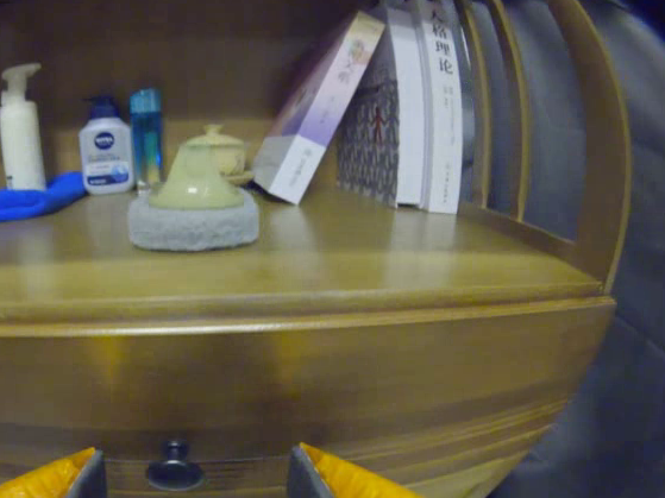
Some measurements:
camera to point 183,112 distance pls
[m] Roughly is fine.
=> 0.42
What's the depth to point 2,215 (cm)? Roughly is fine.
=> 24
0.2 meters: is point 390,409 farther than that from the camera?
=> No
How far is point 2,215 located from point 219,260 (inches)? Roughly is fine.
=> 10
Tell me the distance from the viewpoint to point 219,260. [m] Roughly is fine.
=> 0.17
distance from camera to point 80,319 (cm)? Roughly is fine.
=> 11
